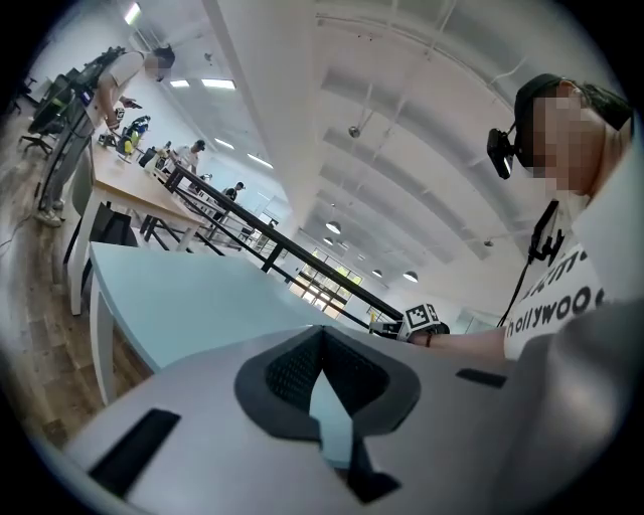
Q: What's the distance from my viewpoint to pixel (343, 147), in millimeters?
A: 3115
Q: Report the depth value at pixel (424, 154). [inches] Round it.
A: 87
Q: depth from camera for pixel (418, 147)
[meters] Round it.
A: 2.16
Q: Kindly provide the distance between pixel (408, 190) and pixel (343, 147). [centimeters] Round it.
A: 180
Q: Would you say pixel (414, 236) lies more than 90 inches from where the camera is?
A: Yes
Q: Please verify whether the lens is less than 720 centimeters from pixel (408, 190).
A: Yes
